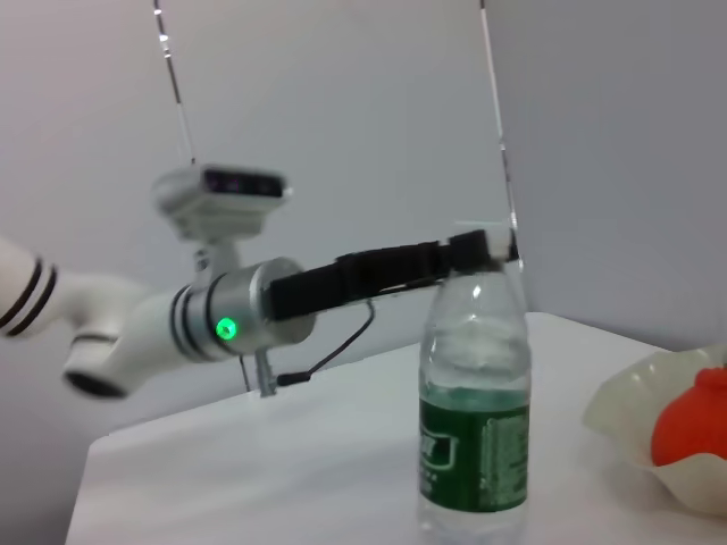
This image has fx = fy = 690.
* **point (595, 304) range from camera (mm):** 836
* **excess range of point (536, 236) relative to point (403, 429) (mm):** 243
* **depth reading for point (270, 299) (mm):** 439
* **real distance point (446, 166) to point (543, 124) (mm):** 132
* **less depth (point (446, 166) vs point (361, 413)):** point (361, 413)
